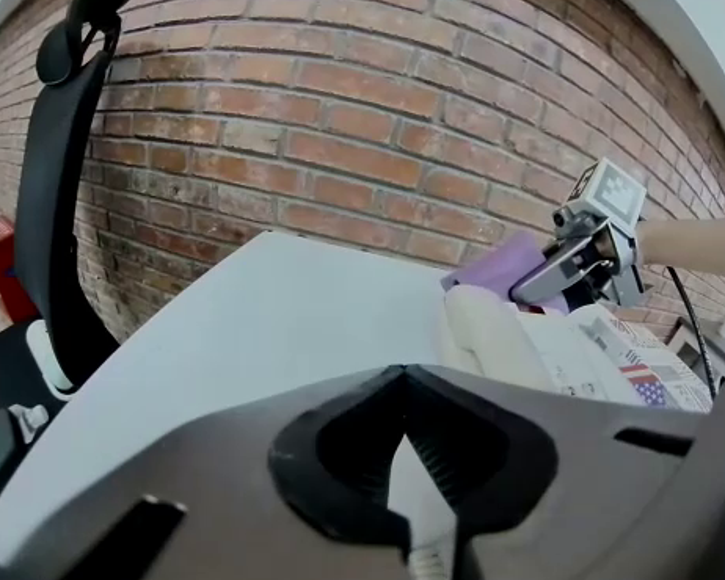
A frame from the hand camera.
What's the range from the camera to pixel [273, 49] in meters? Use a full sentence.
Along the camera's viewing axis, pixel [273, 49] is 0.262 metres out.

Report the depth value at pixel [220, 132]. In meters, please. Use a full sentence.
The range from the camera to pixel [220, 132] is 0.339 metres.

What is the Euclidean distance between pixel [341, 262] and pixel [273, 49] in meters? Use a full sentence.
Pixel [341, 262] and pixel [273, 49] are 0.377 metres apart.

